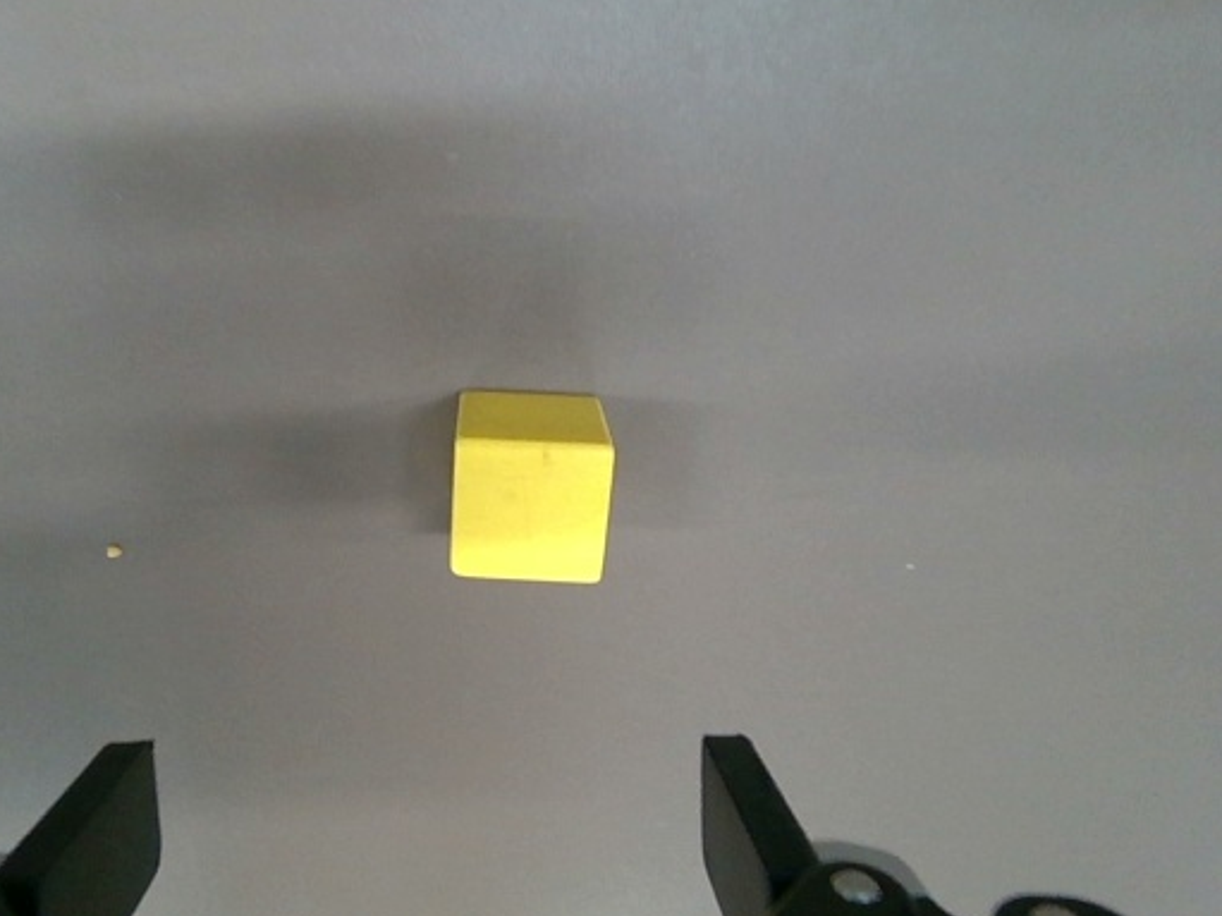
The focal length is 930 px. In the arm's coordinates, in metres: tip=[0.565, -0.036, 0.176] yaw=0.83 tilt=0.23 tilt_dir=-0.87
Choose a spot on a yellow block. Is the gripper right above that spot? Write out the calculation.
Yellow block: pixel (529, 450)
Going straight down, the gripper lands at: (463, 478)
Offset right in the image ≈ 0.019 m
Offset up in the image ≈ 0.008 m
Image right, in the arm's axes = (cos(yaw), sin(yaw)) = (cos(0.83), sin(0.83)) = (0.675, 0.738)
Image up, in the arm's axes = (-sin(yaw), cos(yaw)) = (-0.738, 0.675)
Move = offset right × image right + offset up × image up = 0.019 × (0.675, 0.738) + 0.008 × (-0.738, 0.675) = (0.007, 0.019) m
New position = tip + move = (0.565, -0.036) + (0.007, 0.019) = (0.572, -0.017) m
Length of the move = √(0.007² + 0.019²) = 0.02025 m
Lined up (within 0.02 m)? 0.02025 ≥ 0.02, so no
